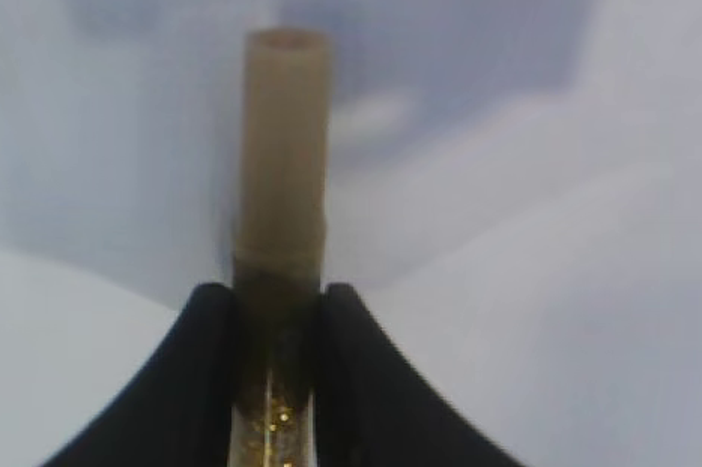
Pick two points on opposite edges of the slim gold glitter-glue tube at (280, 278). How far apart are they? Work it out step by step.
True size ≈ 1.3 cm
Endpoints: (233, 275), (319, 281)
Apparent size = √((319 - 233)² + (281 - 275)²) = 86 px
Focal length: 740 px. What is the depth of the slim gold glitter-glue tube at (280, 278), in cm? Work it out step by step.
Depth = focal length · true size / apparent size = 740 · 1.3 / 86 = 11.2 cm
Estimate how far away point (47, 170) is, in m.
0.113
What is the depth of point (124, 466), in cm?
7.1
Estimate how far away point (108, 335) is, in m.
0.132
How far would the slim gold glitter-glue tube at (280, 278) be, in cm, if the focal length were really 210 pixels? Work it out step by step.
Depth = focal length · true size / apparent size = 210 · 1.3 / 86 = 3.2 cm
